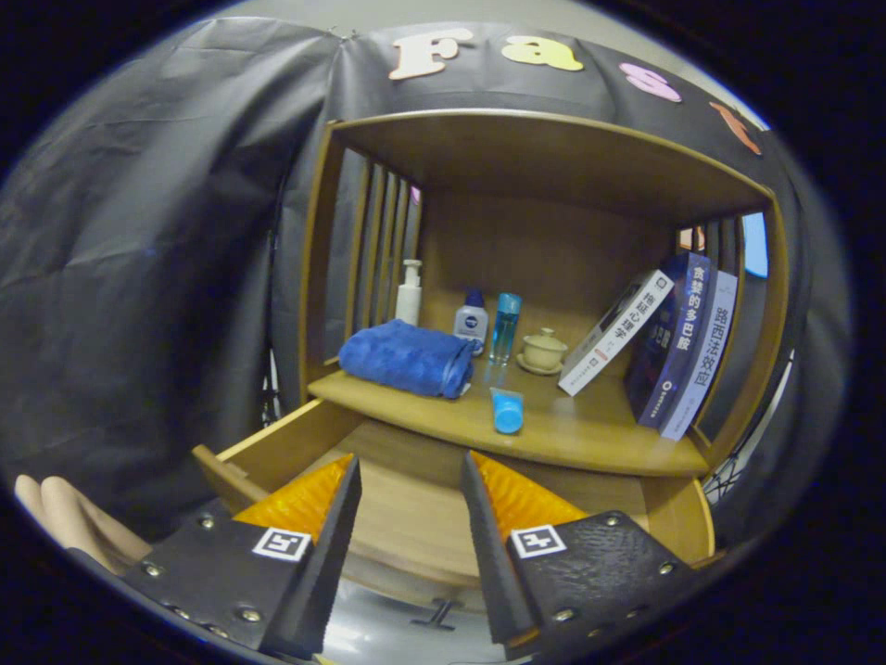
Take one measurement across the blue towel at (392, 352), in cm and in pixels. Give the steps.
Actual span ~ 17.4 cm
Edges: (349, 340), (471, 375)
Span in pixels = sqrt((471 - 349)**2 + (375 - 340)**2) = 127 px
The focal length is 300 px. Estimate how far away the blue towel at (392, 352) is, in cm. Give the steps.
Depth = focal length * actual span / span in pixels = 300 * 17.4 / 127 = 41.1 cm
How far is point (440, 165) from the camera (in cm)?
41.8
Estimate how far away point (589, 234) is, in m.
0.498
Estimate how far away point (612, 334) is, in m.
0.374
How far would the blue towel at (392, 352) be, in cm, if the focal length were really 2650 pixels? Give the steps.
Depth = focal length * actual span / span in pixels = 2650 * 17.4 / 127 = 363.1 cm
